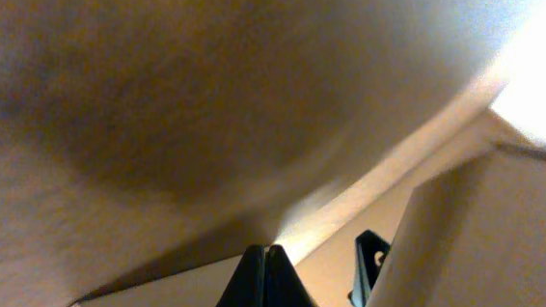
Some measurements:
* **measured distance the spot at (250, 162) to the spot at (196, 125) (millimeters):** 38
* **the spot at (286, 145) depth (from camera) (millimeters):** 116
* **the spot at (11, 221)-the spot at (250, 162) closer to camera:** spot at (11, 221)
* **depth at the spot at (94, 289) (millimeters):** 105
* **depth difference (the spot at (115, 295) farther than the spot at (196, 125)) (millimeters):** 47
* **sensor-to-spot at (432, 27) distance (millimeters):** 117
